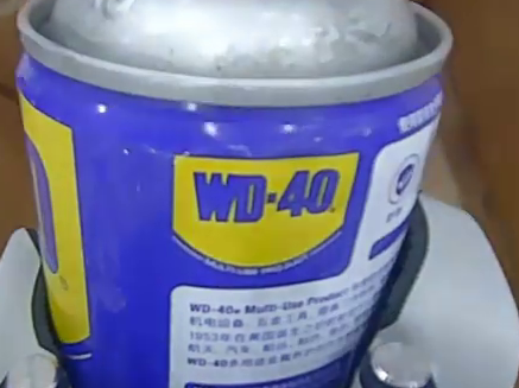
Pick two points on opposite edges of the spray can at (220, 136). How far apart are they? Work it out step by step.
Actual size ≈ 5.7 cm
Opposite edges: (32, 163), (440, 105)
Apparent size = √((440 - 32)² + (163 - 105)²) = 412 px
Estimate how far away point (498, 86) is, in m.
0.239
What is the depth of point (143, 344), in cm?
8.6
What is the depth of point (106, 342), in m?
0.090
